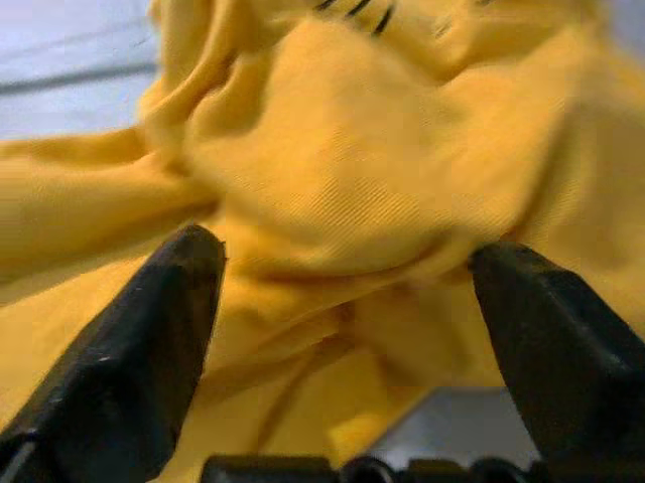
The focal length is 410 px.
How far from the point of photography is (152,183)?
130mm

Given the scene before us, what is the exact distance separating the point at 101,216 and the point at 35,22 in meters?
0.229

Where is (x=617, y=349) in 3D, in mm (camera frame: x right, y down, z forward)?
(45, 17, 62)

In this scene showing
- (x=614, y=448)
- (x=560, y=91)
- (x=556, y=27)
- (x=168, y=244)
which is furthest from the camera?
(x=556, y=27)

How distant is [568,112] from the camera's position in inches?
4.09

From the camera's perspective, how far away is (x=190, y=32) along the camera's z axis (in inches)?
5.25

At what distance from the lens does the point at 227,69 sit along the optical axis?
0.131 m

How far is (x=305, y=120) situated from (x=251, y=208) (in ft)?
0.092

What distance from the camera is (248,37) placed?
13.4cm

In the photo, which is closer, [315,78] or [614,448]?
[614,448]

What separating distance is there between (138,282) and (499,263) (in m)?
0.074

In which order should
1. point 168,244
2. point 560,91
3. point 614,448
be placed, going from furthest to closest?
point 560,91, point 168,244, point 614,448

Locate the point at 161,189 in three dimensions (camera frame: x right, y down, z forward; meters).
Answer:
(-0.051, -0.015, 0.130)

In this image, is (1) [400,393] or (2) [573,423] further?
(1) [400,393]

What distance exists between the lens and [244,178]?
0.356ft

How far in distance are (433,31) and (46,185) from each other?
0.453ft

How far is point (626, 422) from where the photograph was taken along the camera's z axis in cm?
6.0

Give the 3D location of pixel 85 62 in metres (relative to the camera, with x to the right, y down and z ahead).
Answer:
(-0.143, -0.106, 0.247)

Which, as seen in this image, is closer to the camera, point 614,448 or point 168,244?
point 614,448

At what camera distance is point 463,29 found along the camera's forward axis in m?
0.139

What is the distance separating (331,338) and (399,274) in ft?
0.139

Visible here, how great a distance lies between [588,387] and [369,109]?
0.257ft

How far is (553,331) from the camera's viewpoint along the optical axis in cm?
7.1
